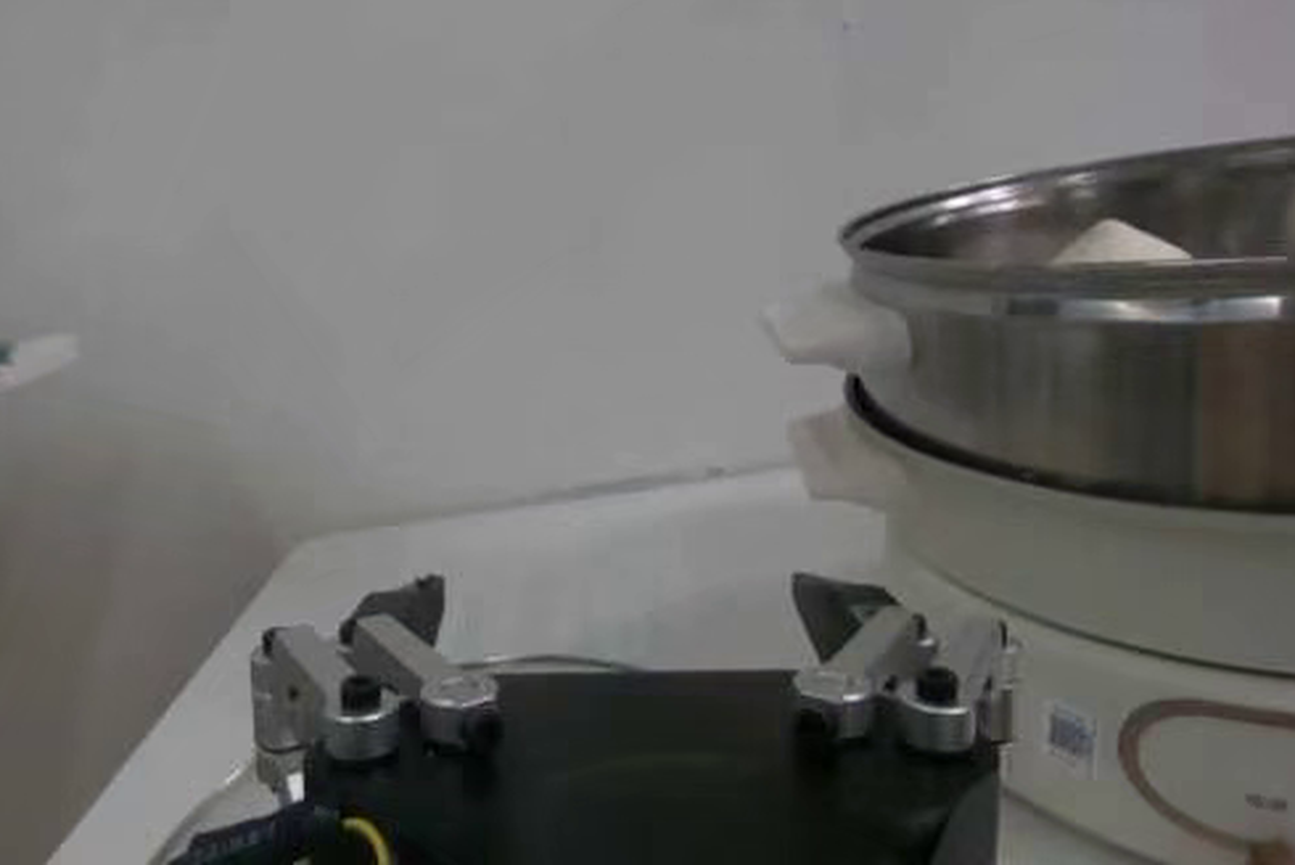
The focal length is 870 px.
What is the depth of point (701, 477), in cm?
71.0
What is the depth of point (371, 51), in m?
0.632
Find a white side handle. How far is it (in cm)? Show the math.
Pixel: (836, 329)
Endpoints: (765, 328), (905, 328)
Size in pixels = 905 − 765 = 140 px
Physical size ≈ 5.6 cm
Depth = focal length × physical size / size in pixels = 870 × 5.6 / 140 = 34.8 cm
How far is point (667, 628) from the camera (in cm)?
51.1
